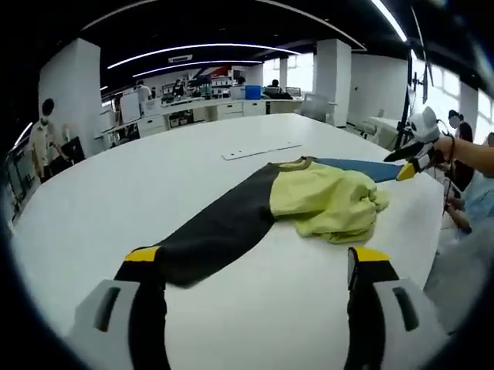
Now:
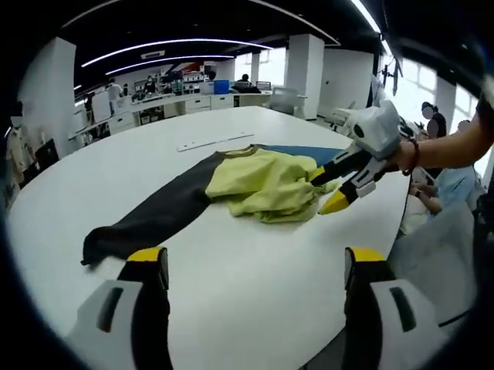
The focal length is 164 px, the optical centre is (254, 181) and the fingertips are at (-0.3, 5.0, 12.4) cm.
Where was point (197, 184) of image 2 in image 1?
[255, 200]
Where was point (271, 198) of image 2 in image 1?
[343, 219]
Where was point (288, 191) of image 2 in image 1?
[358, 212]
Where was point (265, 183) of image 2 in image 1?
[330, 202]
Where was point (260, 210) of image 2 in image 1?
[331, 232]
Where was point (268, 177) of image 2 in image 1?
[333, 196]
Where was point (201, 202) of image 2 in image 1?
[265, 220]
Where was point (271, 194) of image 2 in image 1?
[343, 215]
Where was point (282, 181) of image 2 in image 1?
[351, 201]
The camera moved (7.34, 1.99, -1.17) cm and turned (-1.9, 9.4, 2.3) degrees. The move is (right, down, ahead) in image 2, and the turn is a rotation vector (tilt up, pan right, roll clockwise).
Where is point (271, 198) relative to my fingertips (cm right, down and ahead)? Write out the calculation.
Match in image 1: (343, 219)
Lens distortion: too large to triangulate
Depth ≈ 25.6 cm
Right of the camera = (x − centre x) × depth / focal length = (271 − 254) × 25.6 / 164 = 2.7 cm
Down from the camera = (y − centre y) × depth / focal length = (198 − 181) × 25.6 / 164 = 2.7 cm
Offset = (right, down, depth) − fingertips = (2.7, 2.7, 25.6) − (-0.3, 5.0, 12.4) = (3.0, -2.3, 13.2) cm
If I closed now, would that point be between the fingertips? no
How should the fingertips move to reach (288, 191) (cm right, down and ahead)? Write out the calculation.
Match in image 1: (358, 212)
Lens distortion: too large to triangulate
Depth ≈ 25.0 cm
Right of the camera = (x − centre x) × depth / focal length = (288 − 254) × 25.0 / 164 = 5.2 cm
Down from the camera = (y − centre y) × depth / focal length = (191 − 181) × 25.0 / 164 = 1.5 cm
Offset = (right, down, depth) − fingertips = (5.2, 1.5, 25.0) − (-0.3, 5.0, 12.4) = (5.5, -3.5, 12.6) cm
If I closed now, would that point be between the fingertips? no
